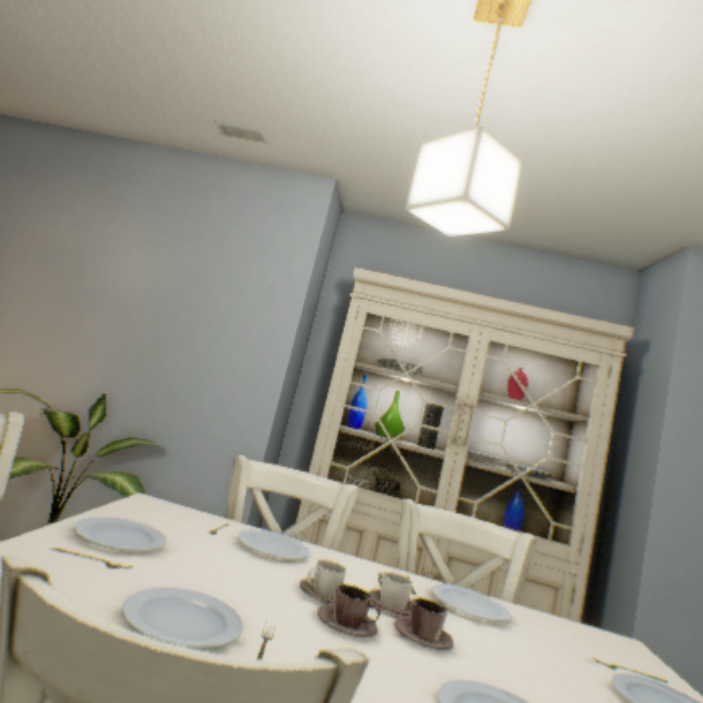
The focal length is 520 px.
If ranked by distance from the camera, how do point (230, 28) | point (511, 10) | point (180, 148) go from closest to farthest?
point (511, 10)
point (230, 28)
point (180, 148)

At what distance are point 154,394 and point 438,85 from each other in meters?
2.14

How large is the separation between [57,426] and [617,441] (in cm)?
314

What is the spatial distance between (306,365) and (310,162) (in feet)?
4.19

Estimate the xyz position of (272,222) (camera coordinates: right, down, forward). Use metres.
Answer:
(-0.47, -0.76, 2.96)

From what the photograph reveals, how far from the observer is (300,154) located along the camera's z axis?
9.05 feet

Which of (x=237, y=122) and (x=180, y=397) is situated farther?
(x=180, y=397)

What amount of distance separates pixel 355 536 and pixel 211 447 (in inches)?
35.5

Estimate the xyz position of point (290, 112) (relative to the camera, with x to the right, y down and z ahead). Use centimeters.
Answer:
(-29, -113, 234)

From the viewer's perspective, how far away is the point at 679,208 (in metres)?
2.46

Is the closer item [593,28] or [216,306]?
[593,28]

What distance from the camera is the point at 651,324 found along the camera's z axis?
10.1 ft

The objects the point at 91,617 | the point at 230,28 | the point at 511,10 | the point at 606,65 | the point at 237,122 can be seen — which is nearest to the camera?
the point at 91,617

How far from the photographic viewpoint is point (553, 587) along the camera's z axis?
108 inches

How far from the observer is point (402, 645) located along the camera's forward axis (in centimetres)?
123

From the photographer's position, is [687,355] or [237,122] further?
[687,355]

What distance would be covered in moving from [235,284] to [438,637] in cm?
213

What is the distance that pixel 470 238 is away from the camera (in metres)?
3.43

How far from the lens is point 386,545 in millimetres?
2788

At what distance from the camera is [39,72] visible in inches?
96.9

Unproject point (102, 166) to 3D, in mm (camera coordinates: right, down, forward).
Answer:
(-1546, -1154, 3046)

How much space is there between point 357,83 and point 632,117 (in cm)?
103

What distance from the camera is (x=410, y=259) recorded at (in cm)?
343
